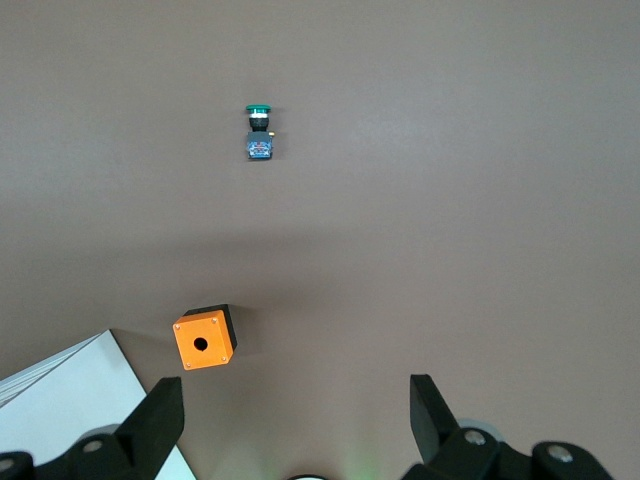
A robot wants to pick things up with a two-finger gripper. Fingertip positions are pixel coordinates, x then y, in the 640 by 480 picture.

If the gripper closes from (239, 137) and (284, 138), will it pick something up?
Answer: Yes

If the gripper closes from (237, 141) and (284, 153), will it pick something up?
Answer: Yes

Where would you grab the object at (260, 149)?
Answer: [[243, 132], [280, 133]]

